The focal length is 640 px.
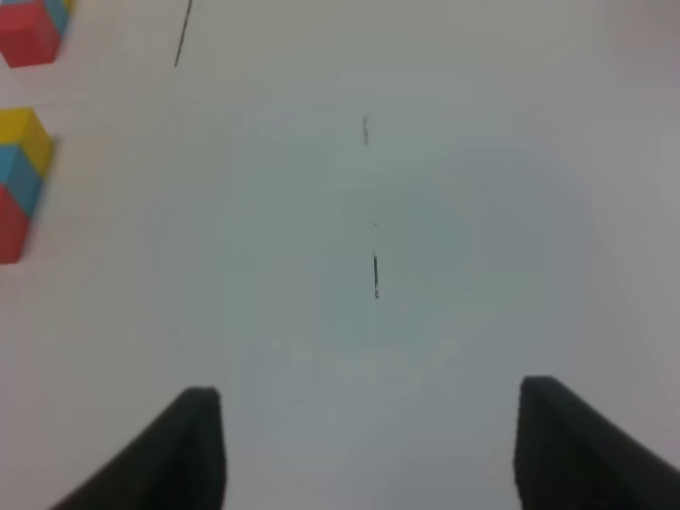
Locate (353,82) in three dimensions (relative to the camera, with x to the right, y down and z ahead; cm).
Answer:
(1.2, -14.0, 50.9)

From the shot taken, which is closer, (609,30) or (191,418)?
(191,418)

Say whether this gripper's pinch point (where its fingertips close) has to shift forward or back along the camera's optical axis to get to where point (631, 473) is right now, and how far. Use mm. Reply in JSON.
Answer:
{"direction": "back", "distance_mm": 36}

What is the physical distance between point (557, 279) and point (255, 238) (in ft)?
0.62

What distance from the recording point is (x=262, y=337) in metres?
0.38

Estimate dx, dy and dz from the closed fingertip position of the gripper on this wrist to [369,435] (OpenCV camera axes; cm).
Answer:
(1.2, 6.1, 21.5)

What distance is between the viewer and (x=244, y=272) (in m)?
0.40

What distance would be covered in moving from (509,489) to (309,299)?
0.15m

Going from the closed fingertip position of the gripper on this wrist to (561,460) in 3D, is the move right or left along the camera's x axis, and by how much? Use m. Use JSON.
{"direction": "right", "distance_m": 0.029}

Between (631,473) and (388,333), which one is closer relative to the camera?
(631,473)

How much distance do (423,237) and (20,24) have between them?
36.6 centimetres

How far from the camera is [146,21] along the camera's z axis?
0.58m

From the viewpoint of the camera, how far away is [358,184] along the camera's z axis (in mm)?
442

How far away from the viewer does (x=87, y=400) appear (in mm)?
361

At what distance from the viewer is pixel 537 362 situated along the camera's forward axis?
0.35 meters

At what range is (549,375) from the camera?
347 mm

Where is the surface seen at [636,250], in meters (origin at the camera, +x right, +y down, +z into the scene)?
(0.181, -0.005, 0.391)

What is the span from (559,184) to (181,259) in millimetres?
253

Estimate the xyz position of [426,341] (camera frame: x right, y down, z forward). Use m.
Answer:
(0.051, 0.047, 0.365)

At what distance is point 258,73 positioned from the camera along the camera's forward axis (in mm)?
522

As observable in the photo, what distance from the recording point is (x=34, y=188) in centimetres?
45.6

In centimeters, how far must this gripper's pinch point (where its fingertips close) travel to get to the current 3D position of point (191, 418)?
3.3

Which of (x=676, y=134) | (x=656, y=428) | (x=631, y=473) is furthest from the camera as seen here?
(x=676, y=134)

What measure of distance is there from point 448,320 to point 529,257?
68 mm

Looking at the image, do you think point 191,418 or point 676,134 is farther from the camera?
point 676,134

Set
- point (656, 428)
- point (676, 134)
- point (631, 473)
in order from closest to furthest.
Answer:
point (631, 473) → point (656, 428) → point (676, 134)

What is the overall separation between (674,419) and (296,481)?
0.19 m
